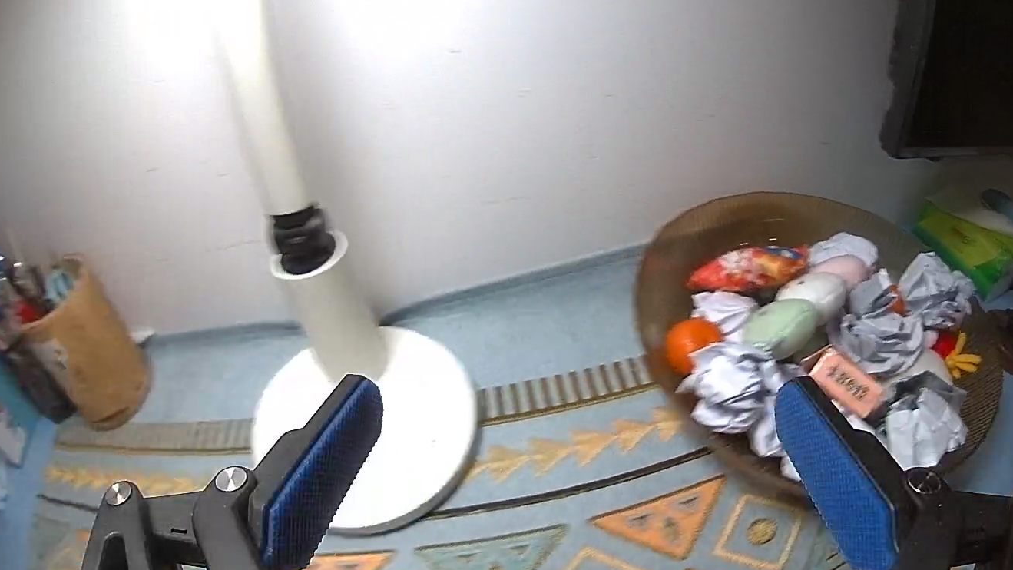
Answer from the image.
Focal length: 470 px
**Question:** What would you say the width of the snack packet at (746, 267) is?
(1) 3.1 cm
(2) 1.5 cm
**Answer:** (1)

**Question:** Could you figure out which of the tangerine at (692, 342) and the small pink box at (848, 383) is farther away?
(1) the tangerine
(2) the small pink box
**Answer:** (1)

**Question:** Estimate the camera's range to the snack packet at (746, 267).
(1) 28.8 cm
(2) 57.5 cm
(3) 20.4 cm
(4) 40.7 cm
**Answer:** (1)

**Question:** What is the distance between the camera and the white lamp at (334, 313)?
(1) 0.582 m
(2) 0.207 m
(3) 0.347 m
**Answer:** (2)

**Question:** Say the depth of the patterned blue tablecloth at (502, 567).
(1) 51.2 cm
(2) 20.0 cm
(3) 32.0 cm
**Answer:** (2)

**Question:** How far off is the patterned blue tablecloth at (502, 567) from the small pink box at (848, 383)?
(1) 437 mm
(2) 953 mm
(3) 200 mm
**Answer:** (3)

